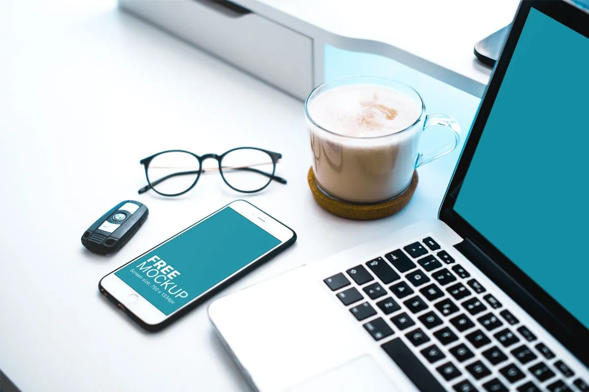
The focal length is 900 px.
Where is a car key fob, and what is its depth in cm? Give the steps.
Position in the image: (115, 227)
Edges: (86, 248), (145, 205)
Span in the image = √((145 − 86)² + (248 − 205)²) = 73 px
Actual span ≈ 6.0 cm
Distance = focal length × actual span ÷ span in the image = 900 × 6.0 ÷ 73 = 74.0 cm
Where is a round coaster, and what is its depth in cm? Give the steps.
Position in the image: (361, 208)
Edges: (315, 200), (407, 203)
Span in the image = √((407 − 315)² + (203 − 200)²) = 92 px
Actual span ≈ 7.6 cm
Distance = focal length × actual span ÷ span in the image = 900 × 7.6 ÷ 92 = 74.3 cm
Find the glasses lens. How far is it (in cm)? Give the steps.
Position in the image: (173, 172)
Edges: (147, 179), (200, 165)
Span in the image = √((200 − 147)² + (179 − 165)²) = 55 px
Actual span ≈ 4.9 cm
Distance = focal length × actual span ÷ span in the image = 900 × 4.9 ÷ 55 = 80.2 cm
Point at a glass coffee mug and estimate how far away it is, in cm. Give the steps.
Position in the image: (369, 137)
Edges: (310, 140), (459, 133)
Span in the image = √((459 − 310)² + (140 − 133)²) = 149 px
Actual span ≈ 12.0 cm
Distance = focal length × actual span ÷ span in the image = 900 × 12.0 ÷ 149 = 72.5 cm
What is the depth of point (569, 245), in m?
0.63
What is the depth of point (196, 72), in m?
0.94
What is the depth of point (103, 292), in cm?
69.3
